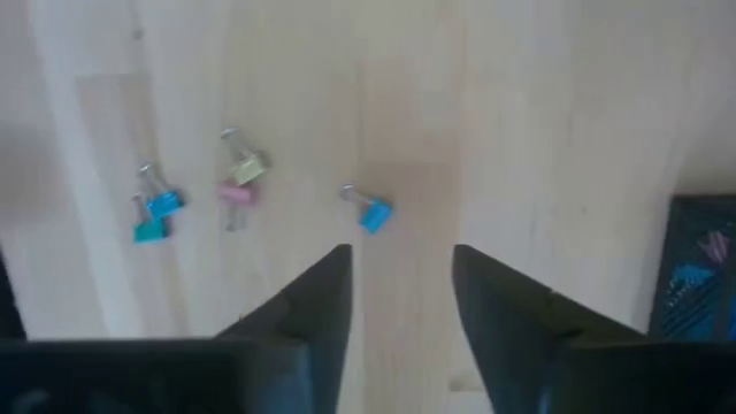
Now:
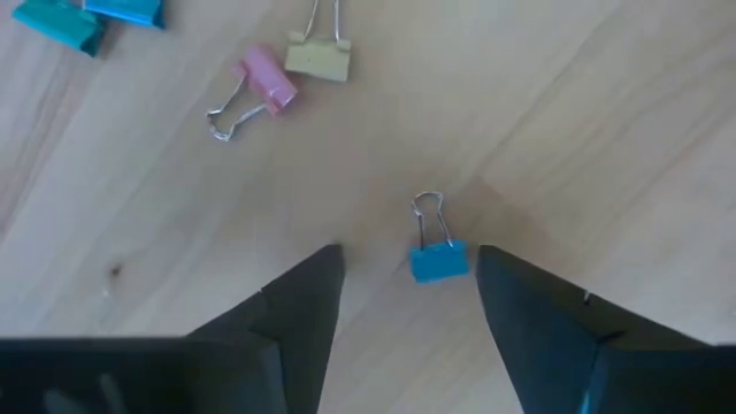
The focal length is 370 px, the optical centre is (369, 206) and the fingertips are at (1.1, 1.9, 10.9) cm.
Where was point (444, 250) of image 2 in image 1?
[372, 208]
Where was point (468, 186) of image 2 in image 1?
[359, 172]
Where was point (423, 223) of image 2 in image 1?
[355, 205]
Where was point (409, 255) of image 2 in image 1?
[361, 222]
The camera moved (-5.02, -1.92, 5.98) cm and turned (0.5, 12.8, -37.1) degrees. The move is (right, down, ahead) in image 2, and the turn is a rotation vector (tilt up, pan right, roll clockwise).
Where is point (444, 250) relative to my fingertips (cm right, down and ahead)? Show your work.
Same point in image 1: (372, 208)
Lens distortion: small
Corrected for the turn = (372, 208) rotated by (-0.5, -12.8, 37.1) degrees = (291, 186)
Disparity in x = 291 − 444 = -153 px
Pixels from centre = 291 − 369 = -78 px
Depth = (focal length × move right − pixels from centre × move ahead) / disparity = (370 × (-5.02) − (-78) × 5.98) / (-153) = (-1857.4 − (-466.44)) / (-153) = -1390.96 / (-153) = 9.1 cm
Right of the camera = (x − centre x) × depth / focal length = (444 − 369) × 9.1 / 370 = 1.8 cm
Down from the camera = (y − centre y) × depth / focal length = (250 − 206) × 9.1 / 370 = 1.1 cm
Offset = (right, down, depth) − fingertips = (1.8, 1.1, 9.1) − (1.1, 1.9, 10.9) = (0.7, -0.8, -1.8) cm
Is that point where the fingertips would close? maybe
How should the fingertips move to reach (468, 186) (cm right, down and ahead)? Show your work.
Same point in image 1: (359, 172)
Lens distortion: small
Corrected for the turn = (359, 172) rotated by (-0.5, -12.8, 37.1) degrees = (303, 149)
Disparity in x = 303 − 468 = -165 px
Pixels from centre = 303 − 369 = -66 px
Depth = (focal length × move right − pixels from centre × move ahead) / disparity = (370 × (-5.02) − (-66) × 5.98) / (-165) = (-1857.4 − (-394.68)) / (-165) = -1462.72 / (-165) = 8.9 cm
Right of the camera = (x − centre x) × depth / focal length = (468 − 369) × 8.9 / 370 = 2.4 cm
Down from the camera = (y − centre y) × depth / focal length = (186 − 206) × 8.9 / 370 = -0.5 cm
Offset = (right, down, depth) − fingertips = (2.4, -0.5, 8.9) − (1.1, 1.9, 10.9) = (1.3, -2.4, -2.0) cm
Is that point where the fingertips would close? no
